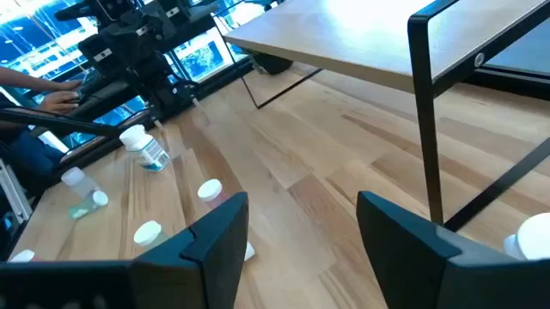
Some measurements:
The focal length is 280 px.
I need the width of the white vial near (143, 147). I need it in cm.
4.5 centimetres
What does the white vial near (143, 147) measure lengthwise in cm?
9.2 centimetres
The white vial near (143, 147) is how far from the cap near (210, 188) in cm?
23.6 centimetres
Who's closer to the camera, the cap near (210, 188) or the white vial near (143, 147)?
the cap
